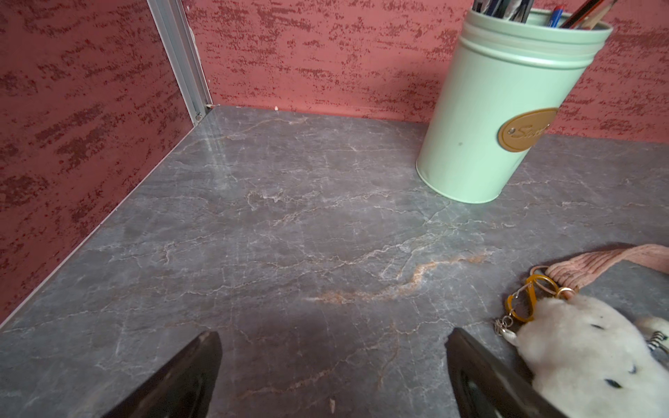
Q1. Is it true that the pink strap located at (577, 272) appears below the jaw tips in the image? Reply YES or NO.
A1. NO.

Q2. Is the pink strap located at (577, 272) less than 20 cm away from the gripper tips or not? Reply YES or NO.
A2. NO.

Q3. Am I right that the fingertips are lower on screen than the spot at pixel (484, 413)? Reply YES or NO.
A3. NO.

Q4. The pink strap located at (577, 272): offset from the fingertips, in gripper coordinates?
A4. Right: 22.2 cm, then down: 5.7 cm, then forward: 10.2 cm.

